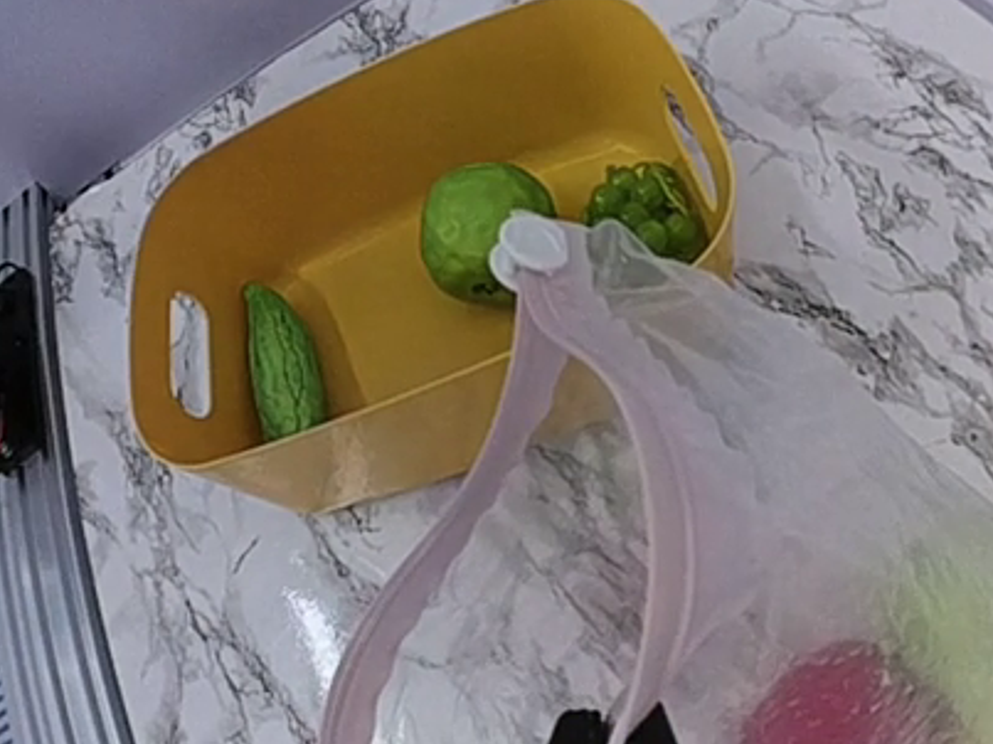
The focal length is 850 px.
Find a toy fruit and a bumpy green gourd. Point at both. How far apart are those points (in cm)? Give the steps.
Toy fruit: pixel (469, 203), depth ≈ 43.8 cm
Bumpy green gourd: pixel (284, 358), depth ≈ 46.4 cm
Difference across the image ≈ 13.8 cm
Depth difference = 46.4 - 43.8 = 2.6 cm
Total distance = √(difference across the image² + depth difference²) = √(13.8² + 2.6²) = 14.0 cm
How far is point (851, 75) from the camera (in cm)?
51.3
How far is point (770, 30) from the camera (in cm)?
55.1
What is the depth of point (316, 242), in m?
0.532
